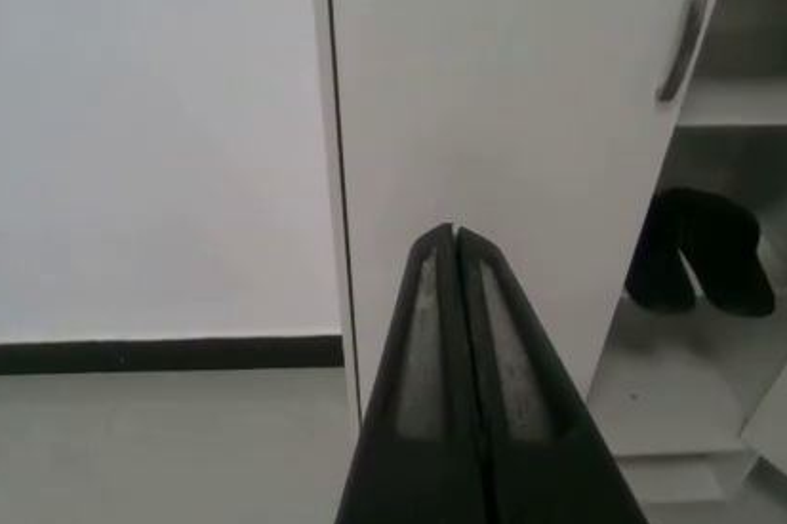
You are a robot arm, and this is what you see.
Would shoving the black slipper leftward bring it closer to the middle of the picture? yes
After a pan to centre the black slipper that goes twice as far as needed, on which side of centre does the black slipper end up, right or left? left
